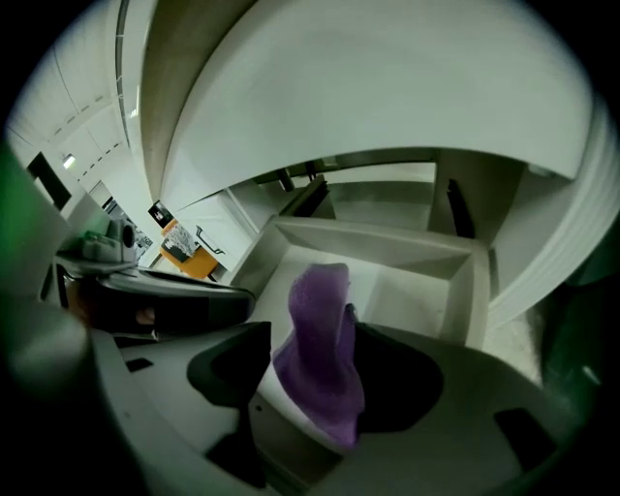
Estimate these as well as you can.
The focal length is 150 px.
(1) Measure how far the surface at column 210, row 277 and the surface at column 186, row 162 are from each other. [mm]
Solution: 1161
(2) Point to the open drawer, then give the depth in mm.
Solution: column 426, row 255, 112 mm
(3) How far away does the surface at column 215, row 315 sit from the point where this was shot, in mm?
Solution: 83
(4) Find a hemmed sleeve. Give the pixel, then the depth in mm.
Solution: can't see any hemmed sleeve
